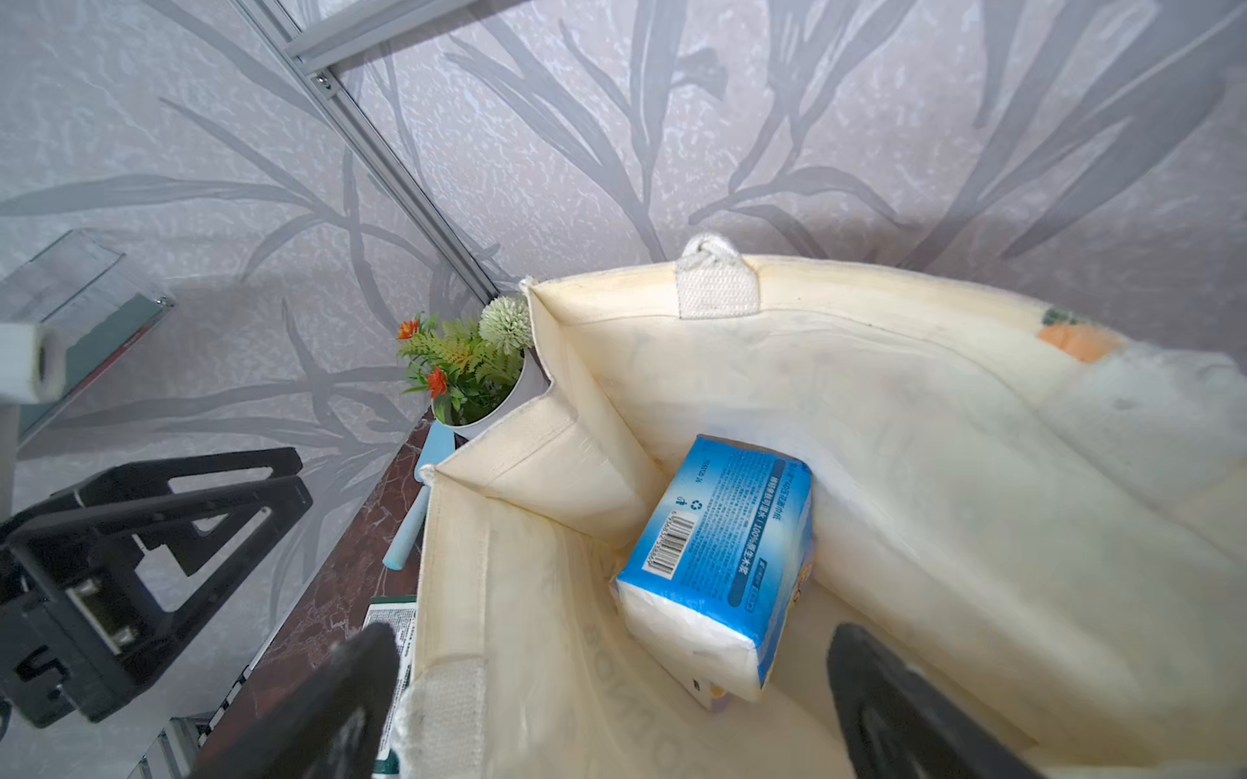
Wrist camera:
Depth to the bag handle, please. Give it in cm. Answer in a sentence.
Looking through the camera, the bag handle is about 20.4 centimetres away.
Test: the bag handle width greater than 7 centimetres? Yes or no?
no
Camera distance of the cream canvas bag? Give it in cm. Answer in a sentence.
The estimated depth of the cream canvas bag from the camera is 16.2 centimetres.
